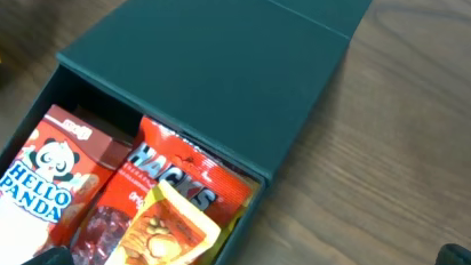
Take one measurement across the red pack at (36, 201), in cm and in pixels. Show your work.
True span: about 6.8 cm
Edges: (1, 178), (76, 228)
Span in the image = sqrt((76 - 1)^2 + (228 - 178)^2) = 90 px
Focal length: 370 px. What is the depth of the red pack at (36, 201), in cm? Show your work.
Depth = focal length * true span / span in the image = 370 * 6.8 / 90 = 28.0 cm
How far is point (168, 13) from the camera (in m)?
0.347
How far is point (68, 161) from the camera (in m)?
0.285
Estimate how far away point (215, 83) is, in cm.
31.1
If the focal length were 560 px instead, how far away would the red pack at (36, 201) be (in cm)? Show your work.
Depth = focal length * true span / span in the image = 560 * 6.8 / 90 = 42.3 cm
